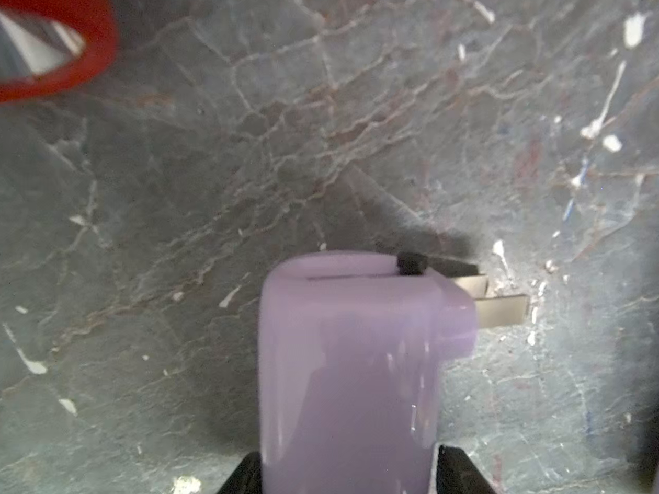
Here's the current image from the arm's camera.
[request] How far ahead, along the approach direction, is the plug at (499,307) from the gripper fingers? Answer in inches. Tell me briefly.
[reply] The approach-axis offset between the TCP and the plug at (499,307) is 0.5 in.
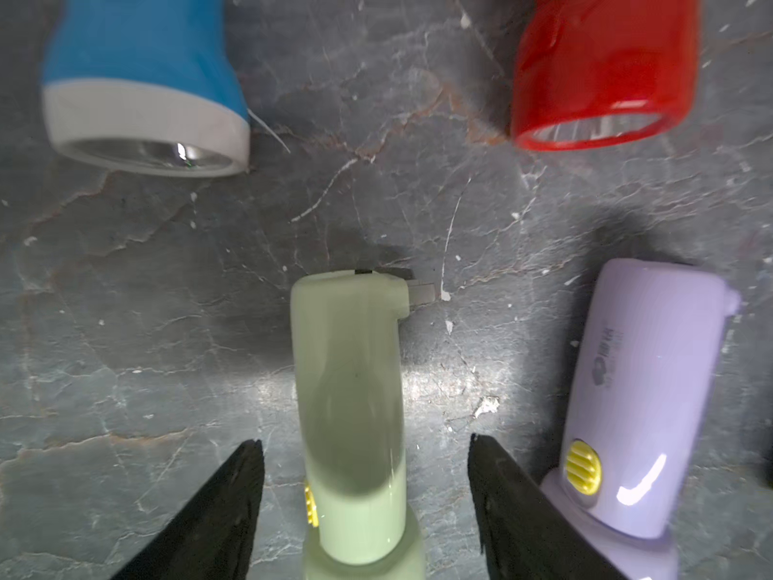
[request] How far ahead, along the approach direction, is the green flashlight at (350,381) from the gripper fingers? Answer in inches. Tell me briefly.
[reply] The approach-axis offset between the TCP and the green flashlight at (350,381) is 0.5 in.
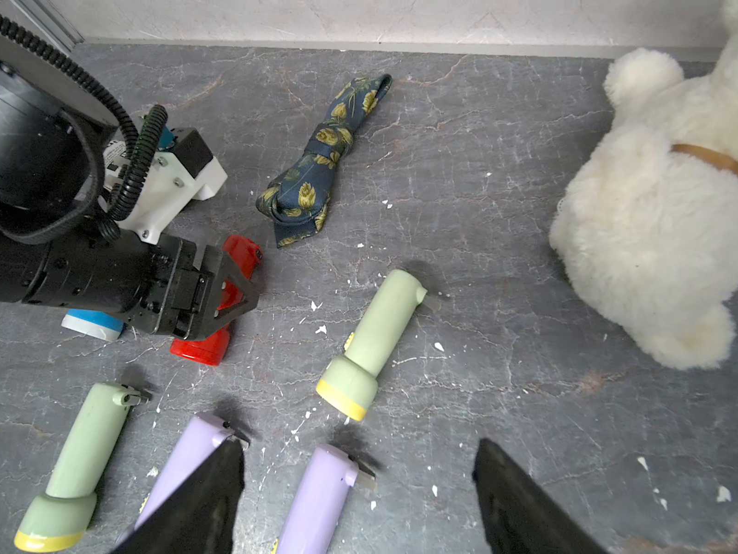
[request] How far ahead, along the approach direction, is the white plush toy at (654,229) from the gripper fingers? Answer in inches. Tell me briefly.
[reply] The approach-axis offset between the TCP and the white plush toy at (654,229) is 4.5 in.
